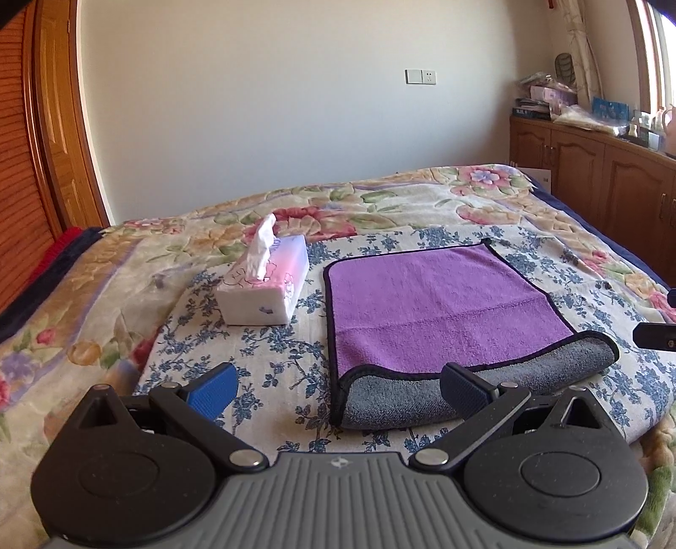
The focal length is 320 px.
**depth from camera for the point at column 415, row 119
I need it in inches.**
That's 57.3 in.

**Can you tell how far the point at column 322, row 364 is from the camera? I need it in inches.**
12.1 in.

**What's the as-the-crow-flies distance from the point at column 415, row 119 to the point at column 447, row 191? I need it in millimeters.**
It comes to 911 mm.

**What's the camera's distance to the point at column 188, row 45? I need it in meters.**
Estimated at 1.080 m.

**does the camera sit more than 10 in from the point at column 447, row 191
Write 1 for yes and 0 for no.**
1

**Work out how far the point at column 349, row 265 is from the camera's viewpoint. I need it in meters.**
Roughly 0.475 m.

